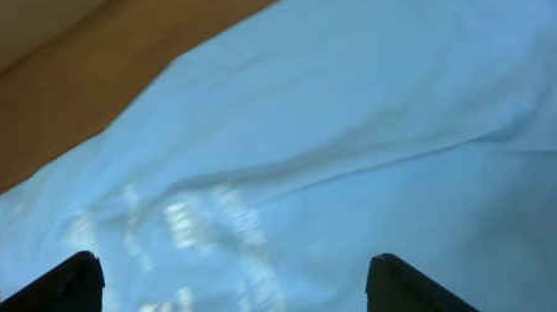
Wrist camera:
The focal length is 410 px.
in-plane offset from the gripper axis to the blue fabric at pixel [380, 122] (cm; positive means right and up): 10.2, -4.6
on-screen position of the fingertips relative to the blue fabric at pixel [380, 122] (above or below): below
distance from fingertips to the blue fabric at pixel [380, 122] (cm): 22.0
